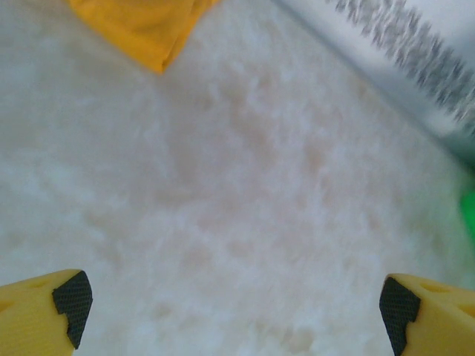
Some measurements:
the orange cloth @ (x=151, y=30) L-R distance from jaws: Left 79 mm.
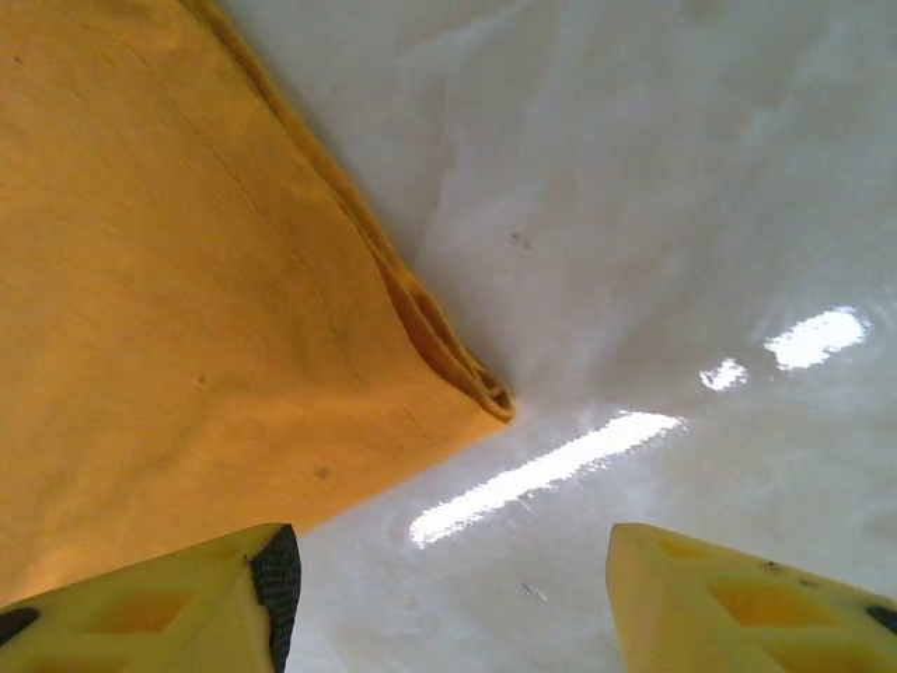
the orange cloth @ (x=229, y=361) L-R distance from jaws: Left 52 mm.
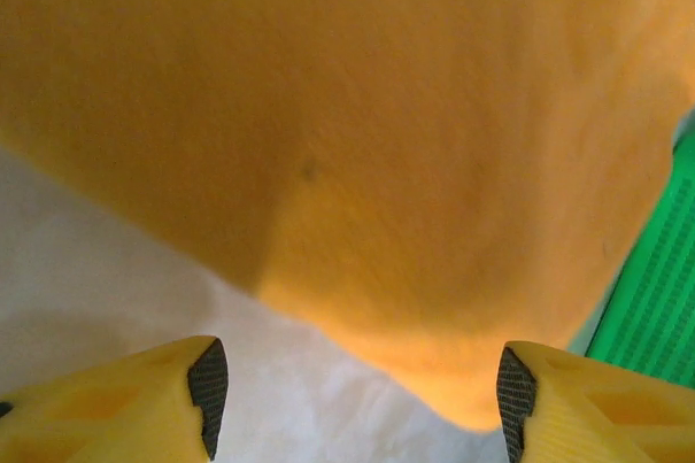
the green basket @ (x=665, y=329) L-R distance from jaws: Right 253 mm.
